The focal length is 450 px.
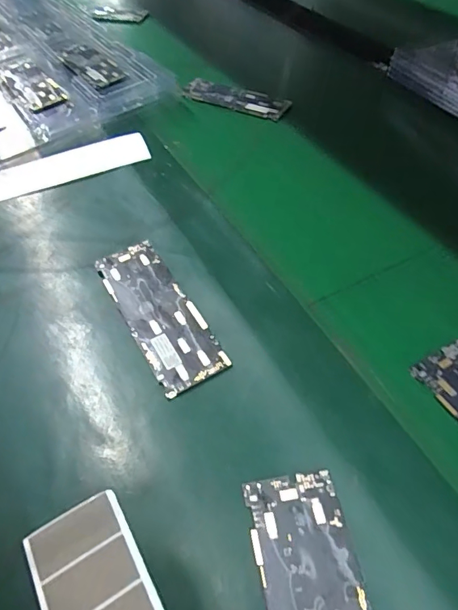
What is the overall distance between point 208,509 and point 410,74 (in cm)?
49.1

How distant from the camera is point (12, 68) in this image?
0.496 metres

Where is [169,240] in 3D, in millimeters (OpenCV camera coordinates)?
(-48, -51, 352)

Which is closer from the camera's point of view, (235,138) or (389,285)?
(389,285)

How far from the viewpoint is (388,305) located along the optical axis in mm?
314

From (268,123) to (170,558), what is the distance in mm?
404

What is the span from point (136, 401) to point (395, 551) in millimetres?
151

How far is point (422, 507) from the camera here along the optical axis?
0.231m

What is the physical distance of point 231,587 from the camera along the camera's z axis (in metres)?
0.211

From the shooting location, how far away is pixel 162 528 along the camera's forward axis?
0.226m

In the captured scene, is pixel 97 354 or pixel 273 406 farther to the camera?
pixel 97 354

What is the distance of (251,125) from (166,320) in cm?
27.2

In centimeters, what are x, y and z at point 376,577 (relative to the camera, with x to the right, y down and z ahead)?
(6.4, 11.9, 21.2)

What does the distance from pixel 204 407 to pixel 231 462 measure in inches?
1.37

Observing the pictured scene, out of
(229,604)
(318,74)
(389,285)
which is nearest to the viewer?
(229,604)

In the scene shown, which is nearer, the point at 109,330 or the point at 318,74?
the point at 109,330

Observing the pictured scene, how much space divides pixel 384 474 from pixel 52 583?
167mm

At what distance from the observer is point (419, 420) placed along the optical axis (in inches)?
10.36

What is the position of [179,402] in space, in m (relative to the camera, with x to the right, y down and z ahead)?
(-0.030, 0.056, 0.266)

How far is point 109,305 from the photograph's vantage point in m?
0.309

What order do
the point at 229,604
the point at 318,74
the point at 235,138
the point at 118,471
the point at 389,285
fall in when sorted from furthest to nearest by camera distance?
the point at 318,74, the point at 235,138, the point at 389,285, the point at 118,471, the point at 229,604

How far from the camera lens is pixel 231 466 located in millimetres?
242

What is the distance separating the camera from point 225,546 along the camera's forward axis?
0.726 ft
